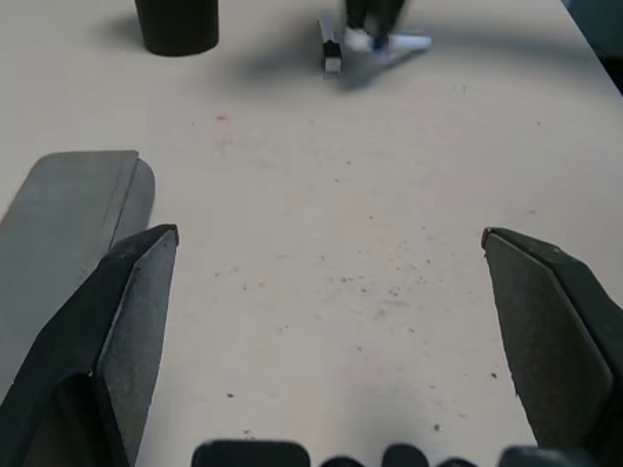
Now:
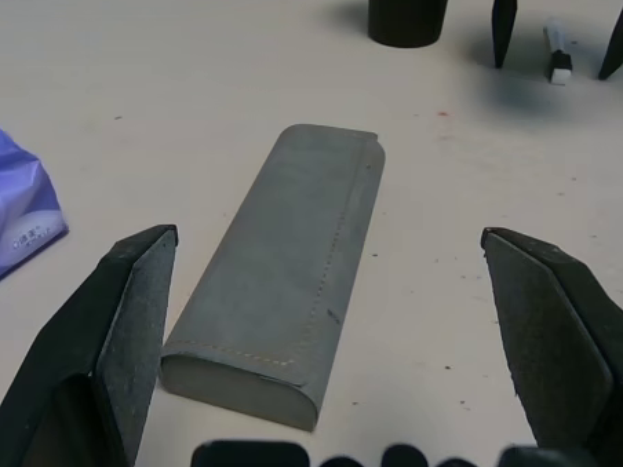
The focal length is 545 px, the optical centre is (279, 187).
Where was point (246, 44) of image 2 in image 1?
[8, 74]
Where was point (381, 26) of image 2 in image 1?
[156, 37]
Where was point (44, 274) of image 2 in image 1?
out of view
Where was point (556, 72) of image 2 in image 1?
[327, 61]
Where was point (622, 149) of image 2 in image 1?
[391, 126]
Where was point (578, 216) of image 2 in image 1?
[355, 200]
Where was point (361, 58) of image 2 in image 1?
[137, 73]
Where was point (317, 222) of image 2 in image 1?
[67, 264]
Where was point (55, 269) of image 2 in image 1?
out of view
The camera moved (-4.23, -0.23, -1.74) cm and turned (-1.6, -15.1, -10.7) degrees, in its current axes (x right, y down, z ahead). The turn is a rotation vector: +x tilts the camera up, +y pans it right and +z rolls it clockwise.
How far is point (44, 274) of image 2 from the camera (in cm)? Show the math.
Same point in image 1: out of view, so can't triangulate
Estimated depth ≈ 24.1 cm
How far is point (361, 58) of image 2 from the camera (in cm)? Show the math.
Same point in image 1: (137, 73)
Lens distortion: small
Corrected for the turn = (137, 73) rotated by (1.6, 15.1, 10.7) degrees = (307, 50)
Shift in x = 307 − 361 = -54 px
Pixels from centre = 307 − 279 = 28 px
Depth = (focal length × move right − pixels from centre × move ahead) / shift = (545 × (-4.23) − 28 × (-1.74)) / (-54) = (-2305.35 − (-48.72)) / (-54) = -2256.63 / (-54) = 41.8 cm
